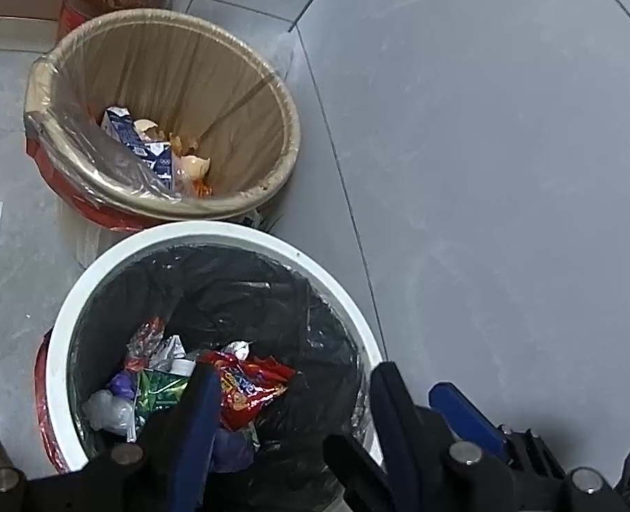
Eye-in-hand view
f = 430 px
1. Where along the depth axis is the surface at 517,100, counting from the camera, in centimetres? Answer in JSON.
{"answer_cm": 24.7}
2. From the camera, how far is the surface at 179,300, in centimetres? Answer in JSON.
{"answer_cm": 35.1}
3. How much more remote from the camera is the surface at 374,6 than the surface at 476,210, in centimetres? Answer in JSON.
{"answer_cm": 8.8}
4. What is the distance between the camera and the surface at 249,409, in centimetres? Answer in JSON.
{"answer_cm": 34.7}
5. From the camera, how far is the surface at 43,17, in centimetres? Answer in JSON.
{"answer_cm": 51.6}
